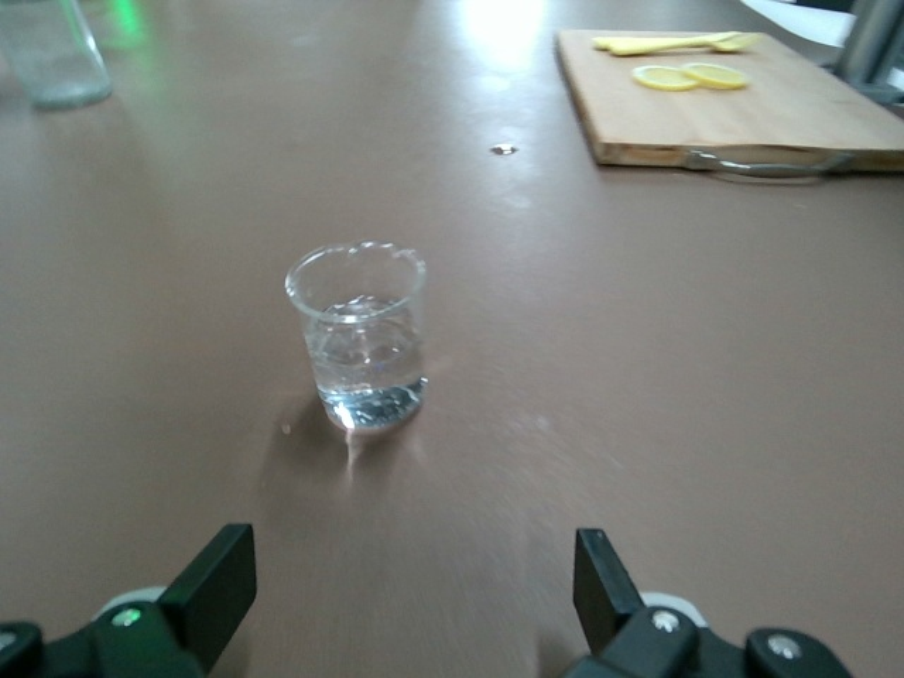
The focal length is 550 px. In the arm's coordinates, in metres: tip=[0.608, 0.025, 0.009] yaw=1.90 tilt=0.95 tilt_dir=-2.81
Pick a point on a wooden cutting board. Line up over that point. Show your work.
Wooden cutting board: at (736, 119)
Spot straight below the gripper: (421, 560)
Error right in the picture ≈ 0.232 m
Error up in the picture ≈ 0.336 m
Picture right, in the arm's axes = (cos(yaw), sin(yaw)) = (cos(1.90), sin(1.90)) = (-0.323, 0.946)
Picture up, in the arm's axes = (-sin(yaw), cos(yaw)) = (-0.946, -0.323)
Move = error right × picture right + error up × picture up = 0.232 × (-0.323, 0.946) + 0.336 × (-0.946, -0.323) = (-0.393, 0.111) m
New position = tip + move = (0.608, 0.025) + (-0.393, 0.111) = (0.215, 0.136) m
Distance to move = √((-0.393)² + 0.111²) = 0.408 m
Lined up before moving (within 0.02 m)? 0.408 ≥ 0.02, so no
